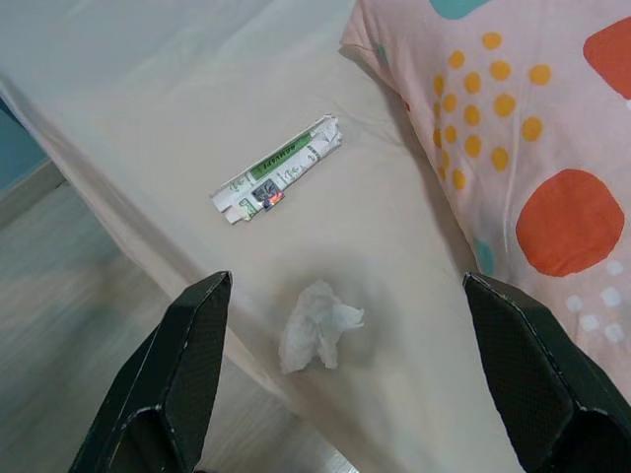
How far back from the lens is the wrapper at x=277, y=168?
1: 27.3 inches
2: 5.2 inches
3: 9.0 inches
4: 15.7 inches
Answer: 4
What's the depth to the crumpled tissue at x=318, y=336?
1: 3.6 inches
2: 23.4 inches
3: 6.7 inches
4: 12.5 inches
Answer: 4
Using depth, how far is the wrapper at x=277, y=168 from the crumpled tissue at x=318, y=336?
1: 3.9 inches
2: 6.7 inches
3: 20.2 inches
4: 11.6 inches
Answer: 2
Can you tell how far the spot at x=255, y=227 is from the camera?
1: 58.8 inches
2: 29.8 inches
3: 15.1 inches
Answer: 3
